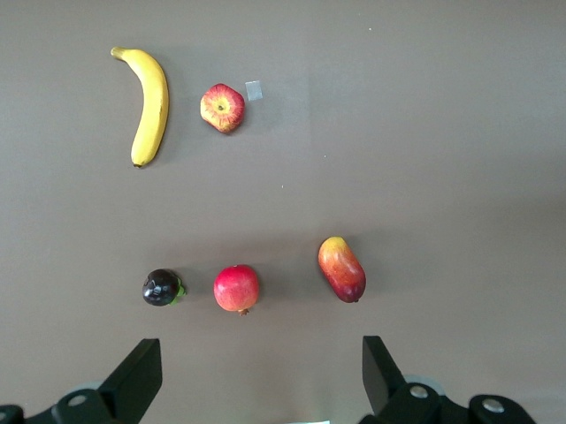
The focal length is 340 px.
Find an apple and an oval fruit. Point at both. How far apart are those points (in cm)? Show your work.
Apple: pixel (223, 105), depth ≈ 52.3 cm
Oval fruit: pixel (236, 284), depth ≈ 56.0 cm
Gap across the image ≈ 28.2 cm
Depth gap = 56.0 - 52.3 = 3.7 cm
Straight-line distance = sqrt(gap across the image^2 + depth gap^2) = sqrt(28.2^2 + 3.7^2) = 28.4 cm
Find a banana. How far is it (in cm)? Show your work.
Position in the image: (148, 137)
Edges: (135, 49), (155, 153)
Size in pixels = sqrt((155 - 135)^2 + (153 - 49)^2) = 106 px
Actual size ≈ 16.3 cm
Distance = focal length * actual size / size in pixels = 340 * 16.3 / 106 = 52.3 cm
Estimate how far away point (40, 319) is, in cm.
63.2
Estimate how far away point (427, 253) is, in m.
0.626
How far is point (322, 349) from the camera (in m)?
0.657
